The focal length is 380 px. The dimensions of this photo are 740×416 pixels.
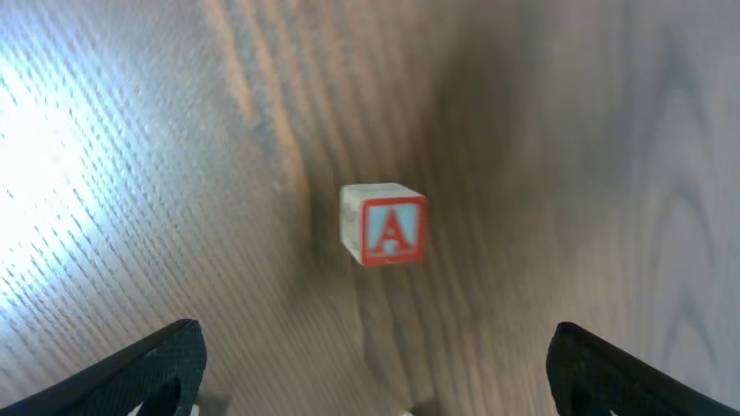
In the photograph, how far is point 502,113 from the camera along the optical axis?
0.657ft

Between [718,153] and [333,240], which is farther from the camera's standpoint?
[718,153]

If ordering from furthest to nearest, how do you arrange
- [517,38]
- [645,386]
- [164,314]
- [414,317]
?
[414,317], [517,38], [164,314], [645,386]

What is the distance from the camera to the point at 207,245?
6.56 inches

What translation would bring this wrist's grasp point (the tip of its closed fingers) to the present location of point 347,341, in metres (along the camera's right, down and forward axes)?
(-0.013, 0.039, 0.109)

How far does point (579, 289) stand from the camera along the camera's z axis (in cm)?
25.7

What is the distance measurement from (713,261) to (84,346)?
42.8 centimetres

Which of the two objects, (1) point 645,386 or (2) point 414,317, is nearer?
(1) point 645,386

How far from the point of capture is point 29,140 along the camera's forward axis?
136mm

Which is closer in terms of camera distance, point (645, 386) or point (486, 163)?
point (645, 386)

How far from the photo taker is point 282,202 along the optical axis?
173 millimetres

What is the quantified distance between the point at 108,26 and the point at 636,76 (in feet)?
0.89

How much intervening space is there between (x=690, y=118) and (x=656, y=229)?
0.08 meters

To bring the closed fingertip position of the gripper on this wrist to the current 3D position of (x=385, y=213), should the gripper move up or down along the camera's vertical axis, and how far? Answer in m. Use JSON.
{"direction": "up", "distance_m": 0.032}

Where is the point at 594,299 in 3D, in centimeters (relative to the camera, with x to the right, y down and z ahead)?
(15.8, 6.5, 26.6)

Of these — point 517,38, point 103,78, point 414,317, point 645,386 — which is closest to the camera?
point 645,386

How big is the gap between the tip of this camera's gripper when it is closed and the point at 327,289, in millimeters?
100

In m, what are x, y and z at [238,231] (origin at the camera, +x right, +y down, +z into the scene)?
(-0.061, 0.010, 0.170)

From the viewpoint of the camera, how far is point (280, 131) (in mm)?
164

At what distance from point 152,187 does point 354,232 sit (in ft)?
0.28

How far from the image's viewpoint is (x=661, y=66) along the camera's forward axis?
230mm

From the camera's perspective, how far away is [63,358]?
158 mm

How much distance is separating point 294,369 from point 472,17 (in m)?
0.20

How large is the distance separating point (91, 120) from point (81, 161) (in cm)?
1.6

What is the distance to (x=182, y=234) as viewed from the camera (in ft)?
0.53

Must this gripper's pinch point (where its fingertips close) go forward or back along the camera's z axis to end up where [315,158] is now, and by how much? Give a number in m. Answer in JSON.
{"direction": "forward", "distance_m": 0.077}

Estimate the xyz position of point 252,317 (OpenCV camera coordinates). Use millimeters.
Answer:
(-59, 53, 182)
